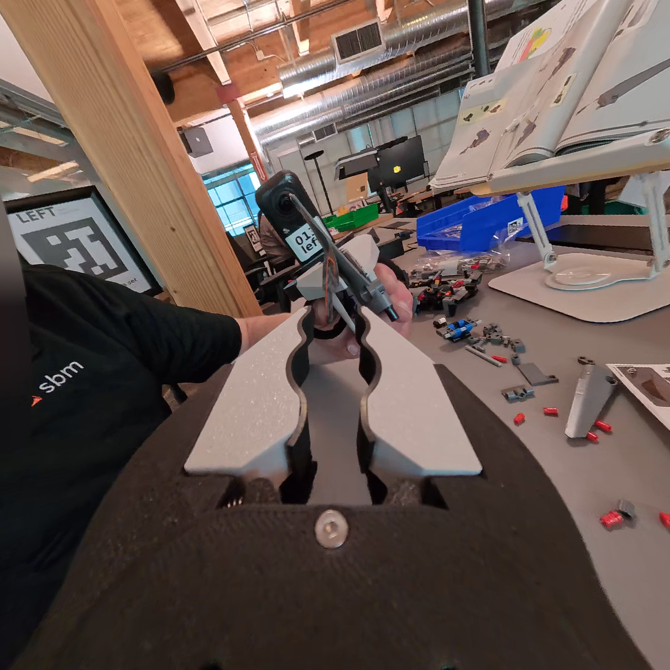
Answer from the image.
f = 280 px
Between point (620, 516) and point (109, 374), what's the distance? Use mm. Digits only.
445
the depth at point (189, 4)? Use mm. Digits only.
2695
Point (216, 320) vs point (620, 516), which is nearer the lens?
point (620, 516)
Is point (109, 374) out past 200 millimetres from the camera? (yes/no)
Yes.
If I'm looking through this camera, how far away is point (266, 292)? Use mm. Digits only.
1661
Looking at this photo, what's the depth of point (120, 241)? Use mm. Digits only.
790
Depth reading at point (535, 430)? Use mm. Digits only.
238
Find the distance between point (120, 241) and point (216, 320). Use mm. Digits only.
592
